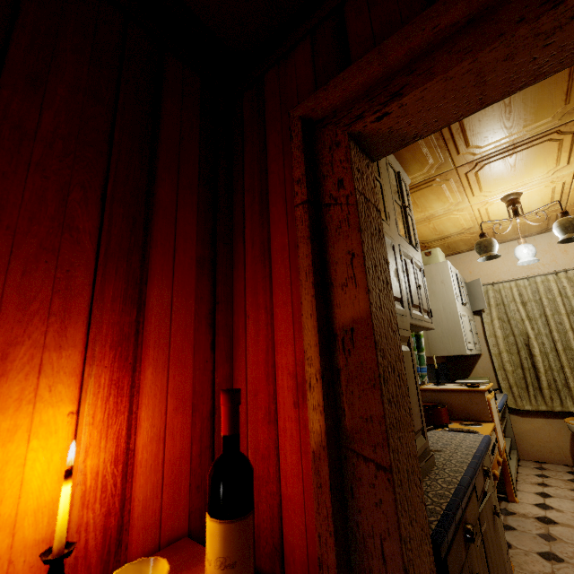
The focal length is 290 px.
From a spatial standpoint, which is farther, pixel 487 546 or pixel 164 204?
pixel 487 546

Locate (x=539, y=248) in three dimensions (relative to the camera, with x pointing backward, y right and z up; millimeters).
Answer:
(-3990, 3510, 530)

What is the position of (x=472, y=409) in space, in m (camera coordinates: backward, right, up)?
(-2.58, 1.66, -1.10)

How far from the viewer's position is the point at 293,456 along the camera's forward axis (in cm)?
99

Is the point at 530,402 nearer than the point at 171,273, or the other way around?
the point at 171,273

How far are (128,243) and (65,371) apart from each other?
447 millimetres

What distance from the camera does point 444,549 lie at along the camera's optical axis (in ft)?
2.88

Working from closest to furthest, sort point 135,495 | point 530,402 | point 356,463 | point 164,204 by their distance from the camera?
point 356,463
point 135,495
point 164,204
point 530,402

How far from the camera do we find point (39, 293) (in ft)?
2.60

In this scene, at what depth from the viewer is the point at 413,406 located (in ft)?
4.54

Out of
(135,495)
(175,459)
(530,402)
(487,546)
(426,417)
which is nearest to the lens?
(135,495)

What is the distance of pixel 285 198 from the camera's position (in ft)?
4.02

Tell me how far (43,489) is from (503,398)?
4360 millimetres

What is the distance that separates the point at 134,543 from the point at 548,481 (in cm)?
416

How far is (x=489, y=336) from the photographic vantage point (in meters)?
4.09

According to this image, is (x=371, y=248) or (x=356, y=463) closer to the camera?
(x=356, y=463)

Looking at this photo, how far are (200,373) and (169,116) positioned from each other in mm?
1116

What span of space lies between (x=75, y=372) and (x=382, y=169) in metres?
1.96

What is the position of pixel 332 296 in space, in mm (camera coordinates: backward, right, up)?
(-920, 145, -30)

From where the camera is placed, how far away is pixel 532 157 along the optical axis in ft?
7.93

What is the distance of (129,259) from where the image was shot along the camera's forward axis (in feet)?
3.29

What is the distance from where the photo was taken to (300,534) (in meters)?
0.92

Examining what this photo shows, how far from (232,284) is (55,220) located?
2.25 feet
